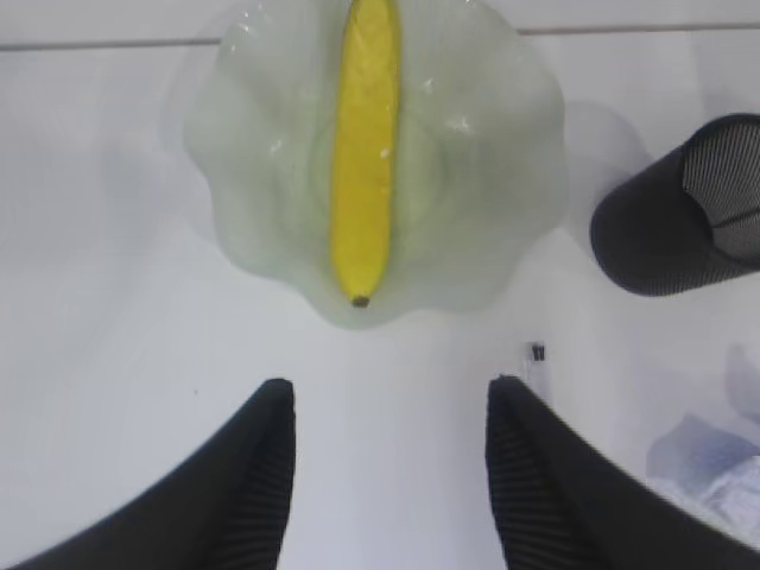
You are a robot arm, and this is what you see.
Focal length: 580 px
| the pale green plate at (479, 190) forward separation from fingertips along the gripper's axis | 27 cm |
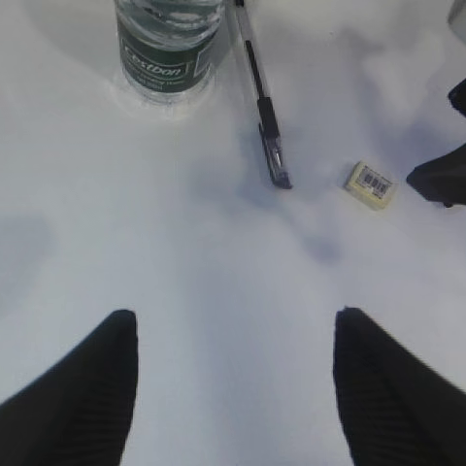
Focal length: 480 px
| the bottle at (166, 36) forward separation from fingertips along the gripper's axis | 17 cm |
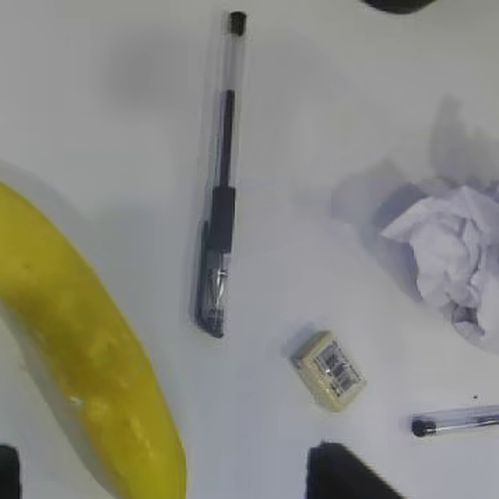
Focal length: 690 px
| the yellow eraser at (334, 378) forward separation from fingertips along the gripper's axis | 18 cm |
